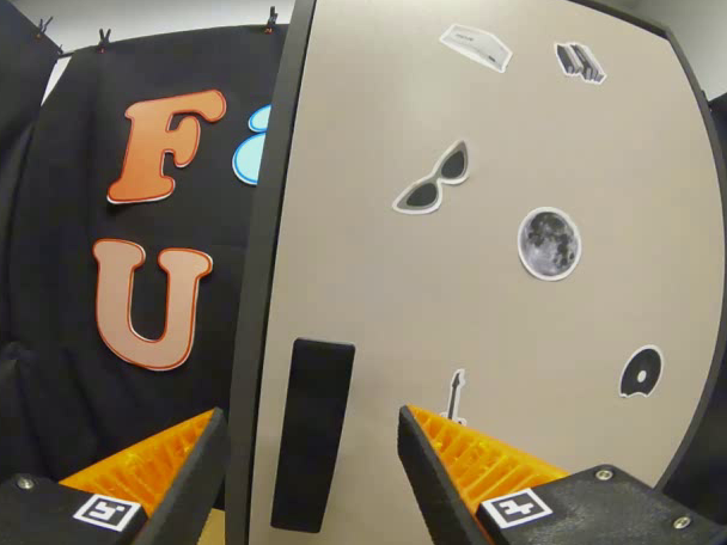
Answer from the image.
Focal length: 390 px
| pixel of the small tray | No small tray in view. |
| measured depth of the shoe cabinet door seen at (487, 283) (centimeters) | 20 |
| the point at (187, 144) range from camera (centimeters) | 71 |
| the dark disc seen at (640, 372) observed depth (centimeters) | 20 |
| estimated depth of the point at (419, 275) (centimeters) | 20 |
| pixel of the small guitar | (456, 392) |
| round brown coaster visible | No. |
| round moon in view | Yes. |
